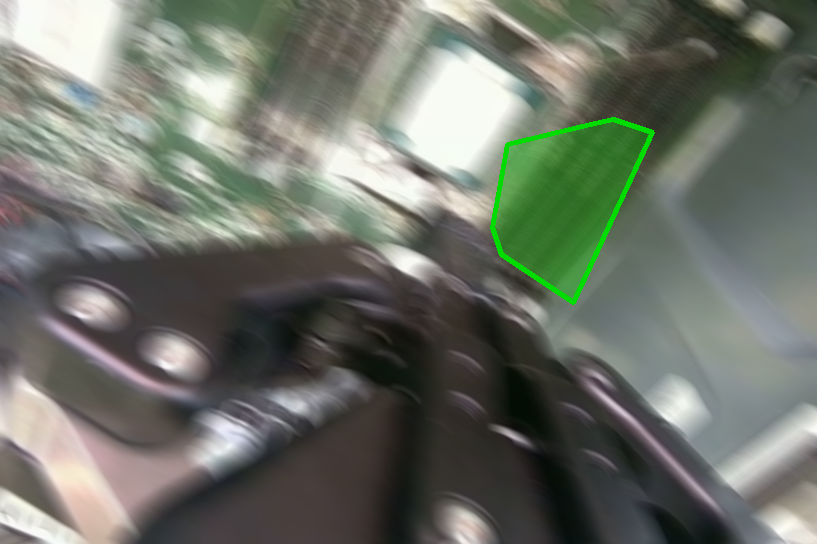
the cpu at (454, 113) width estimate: 4.5cm
